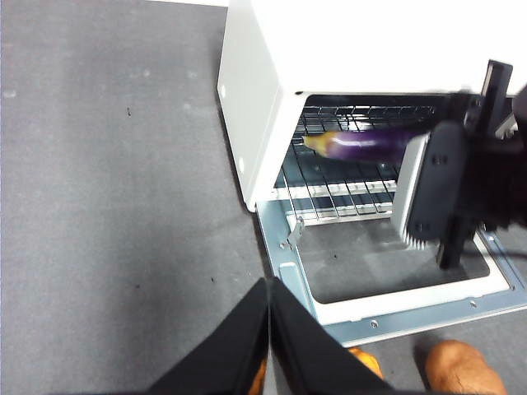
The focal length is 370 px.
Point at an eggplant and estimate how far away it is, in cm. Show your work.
Location: (370, 147)
Opposite edges: (363, 161), (364, 131)
Apparent size = sqrt((364 - 363)**2 + (161 - 131)**2) = 30 px
Real size ~ 2.7 cm
Distance = focal length * real size / apparent size = 370 * 2.7 / 30 = 33.3 cm
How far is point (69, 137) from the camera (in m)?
0.461
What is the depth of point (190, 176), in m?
0.468
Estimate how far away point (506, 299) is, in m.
0.418
